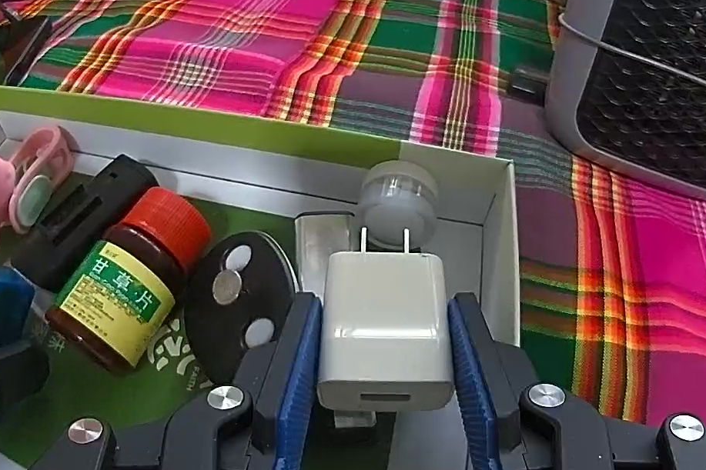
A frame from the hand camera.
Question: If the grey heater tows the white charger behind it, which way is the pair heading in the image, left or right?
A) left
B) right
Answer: B) right

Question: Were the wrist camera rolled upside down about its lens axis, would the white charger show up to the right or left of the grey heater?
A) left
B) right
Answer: B) right

